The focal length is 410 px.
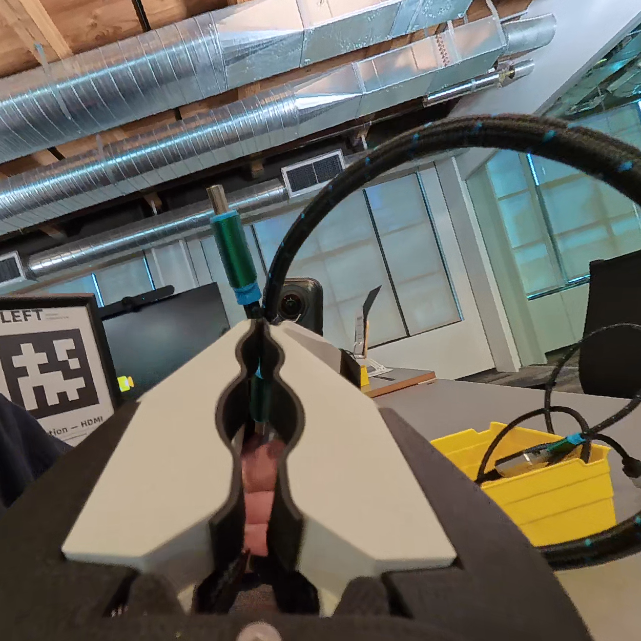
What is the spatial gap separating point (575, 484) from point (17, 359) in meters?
0.796

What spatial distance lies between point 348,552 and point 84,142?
4451 millimetres

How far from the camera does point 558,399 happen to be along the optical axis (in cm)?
112.5

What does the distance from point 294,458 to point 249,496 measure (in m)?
0.154

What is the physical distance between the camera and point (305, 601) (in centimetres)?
23.1

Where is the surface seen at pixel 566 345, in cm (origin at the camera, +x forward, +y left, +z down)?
(549.6, -285.8, 39.5)

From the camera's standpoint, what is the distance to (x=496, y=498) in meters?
0.435

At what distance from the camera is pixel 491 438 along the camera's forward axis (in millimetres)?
643

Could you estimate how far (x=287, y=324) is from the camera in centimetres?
18.5

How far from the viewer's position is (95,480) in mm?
67

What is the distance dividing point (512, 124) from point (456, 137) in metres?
0.011

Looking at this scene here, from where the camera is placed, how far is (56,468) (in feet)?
0.226

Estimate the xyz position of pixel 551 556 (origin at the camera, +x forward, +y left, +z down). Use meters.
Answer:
(0.110, -0.058, 0.062)

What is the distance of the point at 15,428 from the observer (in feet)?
1.072

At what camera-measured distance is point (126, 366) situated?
368.4cm

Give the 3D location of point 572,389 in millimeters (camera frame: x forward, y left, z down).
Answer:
(3860, -2078, 650)
